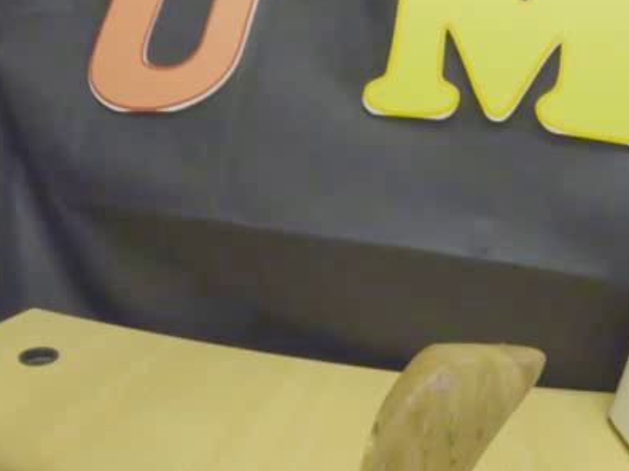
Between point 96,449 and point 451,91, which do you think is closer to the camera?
point 96,449

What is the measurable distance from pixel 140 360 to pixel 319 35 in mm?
526

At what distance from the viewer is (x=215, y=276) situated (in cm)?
69.7

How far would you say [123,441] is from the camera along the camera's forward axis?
41.6 cm

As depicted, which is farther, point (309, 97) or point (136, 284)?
point (136, 284)

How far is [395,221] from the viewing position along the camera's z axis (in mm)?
607

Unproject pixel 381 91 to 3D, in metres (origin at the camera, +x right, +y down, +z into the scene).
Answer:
(0.077, -0.205, 0.609)

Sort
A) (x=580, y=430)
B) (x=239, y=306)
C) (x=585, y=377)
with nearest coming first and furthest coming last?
(x=580, y=430)
(x=585, y=377)
(x=239, y=306)

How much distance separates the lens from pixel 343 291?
2.099 ft

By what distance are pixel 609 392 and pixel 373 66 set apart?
57.2cm

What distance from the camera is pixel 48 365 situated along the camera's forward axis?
0.563m

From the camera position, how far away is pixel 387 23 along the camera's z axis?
604mm

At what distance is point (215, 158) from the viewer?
0.680 m

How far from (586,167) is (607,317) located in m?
0.208

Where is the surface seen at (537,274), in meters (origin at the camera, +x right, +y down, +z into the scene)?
(0.259, 0.048, 0.554)

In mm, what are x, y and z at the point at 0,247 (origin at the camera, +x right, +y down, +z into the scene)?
(-572, 4, 798)

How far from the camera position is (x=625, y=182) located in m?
0.506

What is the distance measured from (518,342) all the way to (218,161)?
0.473 metres

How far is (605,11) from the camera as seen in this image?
493 mm

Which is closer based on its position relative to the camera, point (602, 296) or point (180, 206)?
point (602, 296)

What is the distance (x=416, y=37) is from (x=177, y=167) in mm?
372

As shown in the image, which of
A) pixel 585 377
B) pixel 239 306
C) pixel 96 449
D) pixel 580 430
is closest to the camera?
pixel 96 449

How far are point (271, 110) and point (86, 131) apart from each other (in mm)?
314
